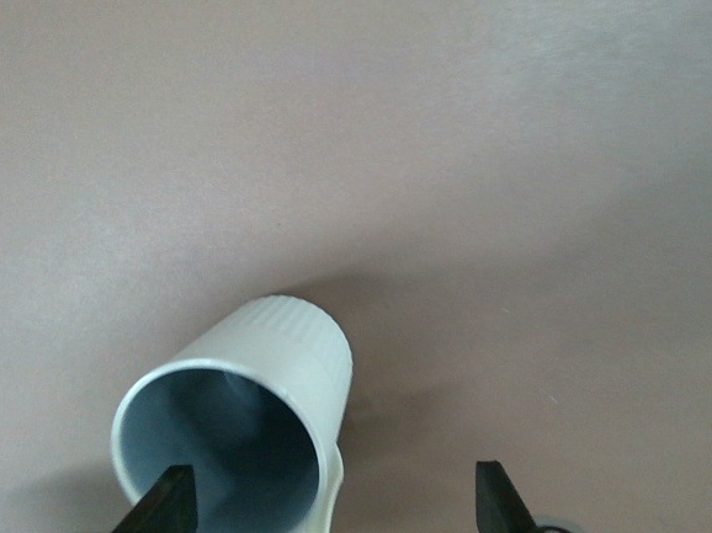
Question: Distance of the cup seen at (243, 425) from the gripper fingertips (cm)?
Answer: 8.7 cm

